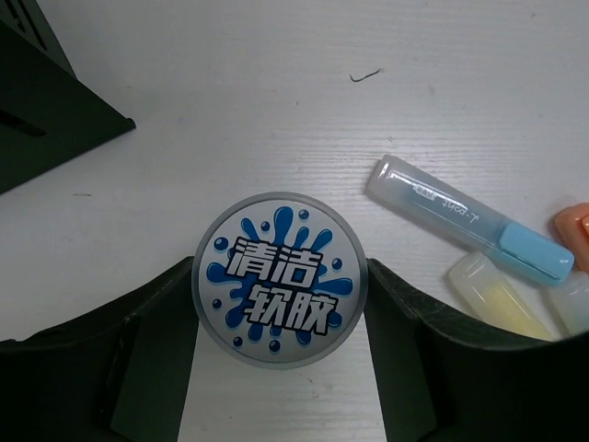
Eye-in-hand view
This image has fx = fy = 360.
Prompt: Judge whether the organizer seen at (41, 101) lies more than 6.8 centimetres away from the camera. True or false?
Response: True.

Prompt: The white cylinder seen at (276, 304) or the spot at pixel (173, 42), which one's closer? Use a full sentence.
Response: Out of the spot at pixel (173, 42) and the white cylinder seen at (276, 304), closest to the camera is the white cylinder seen at (276, 304).

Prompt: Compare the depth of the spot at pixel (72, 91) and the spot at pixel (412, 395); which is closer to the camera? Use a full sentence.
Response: Out of the spot at pixel (72, 91) and the spot at pixel (412, 395), closest to the camera is the spot at pixel (412, 395).

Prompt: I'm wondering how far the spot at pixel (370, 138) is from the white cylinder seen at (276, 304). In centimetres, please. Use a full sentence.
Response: A straight line from the white cylinder seen at (276, 304) to the spot at pixel (370, 138) would be 11.9 centimetres long.

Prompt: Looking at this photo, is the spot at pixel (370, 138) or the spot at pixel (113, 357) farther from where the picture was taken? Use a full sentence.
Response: Of the two, the spot at pixel (370, 138) and the spot at pixel (113, 357), the farther is the spot at pixel (370, 138).

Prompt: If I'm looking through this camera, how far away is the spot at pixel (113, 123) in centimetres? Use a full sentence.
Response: The spot at pixel (113, 123) lies at roughly 18.5 centimetres from the camera.

